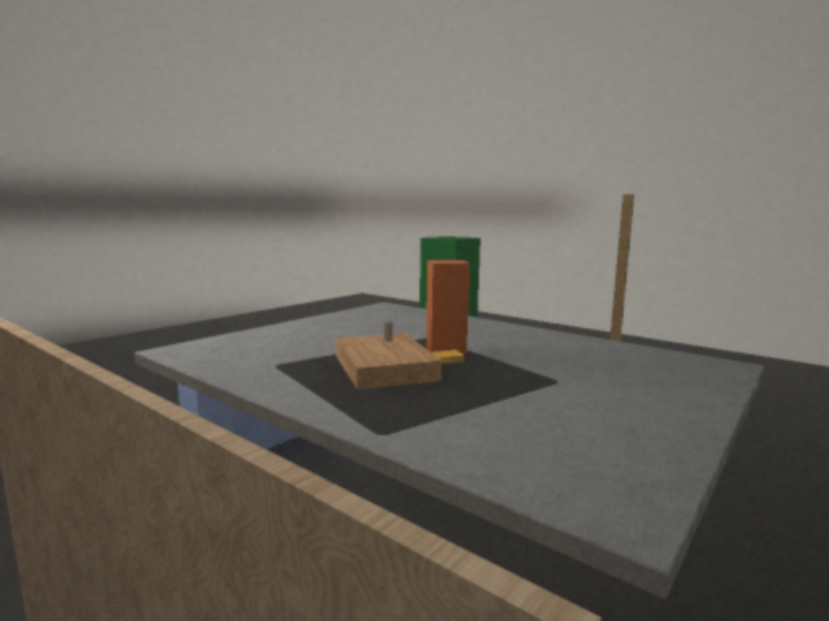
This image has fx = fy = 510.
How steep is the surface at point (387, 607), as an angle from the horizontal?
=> Roughly 90 degrees
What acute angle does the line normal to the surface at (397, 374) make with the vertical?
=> Roughly 90 degrees
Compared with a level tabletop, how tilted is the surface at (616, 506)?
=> Roughly 0 degrees
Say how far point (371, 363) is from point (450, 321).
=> Roughly 24.8 centimetres
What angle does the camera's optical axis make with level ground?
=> Roughly 12 degrees
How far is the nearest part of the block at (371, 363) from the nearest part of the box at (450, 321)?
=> Roughly 3.9 centimetres
